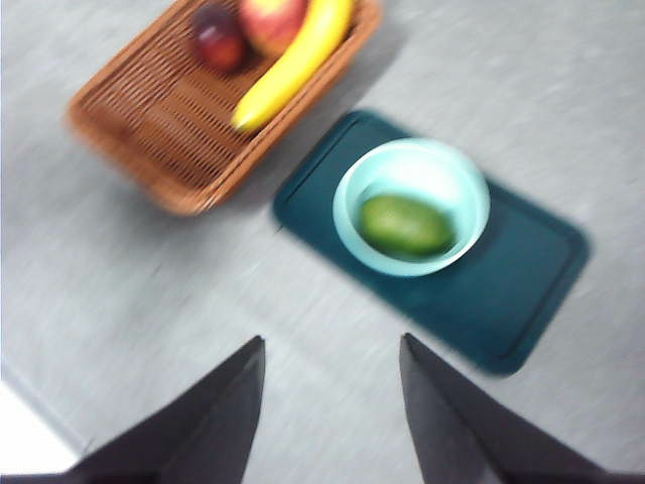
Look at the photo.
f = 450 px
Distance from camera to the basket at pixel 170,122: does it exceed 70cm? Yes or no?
No.
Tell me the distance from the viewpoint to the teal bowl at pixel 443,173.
Around 39.5cm.
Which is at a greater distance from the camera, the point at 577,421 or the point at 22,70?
The point at 22,70.
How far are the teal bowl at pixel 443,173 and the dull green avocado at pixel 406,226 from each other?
Around 6.3cm.
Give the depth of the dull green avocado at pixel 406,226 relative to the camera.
Around 37.3cm.
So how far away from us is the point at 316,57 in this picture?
Around 44.0cm.
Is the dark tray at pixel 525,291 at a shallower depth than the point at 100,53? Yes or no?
Yes.
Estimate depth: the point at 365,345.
Around 39.5cm.
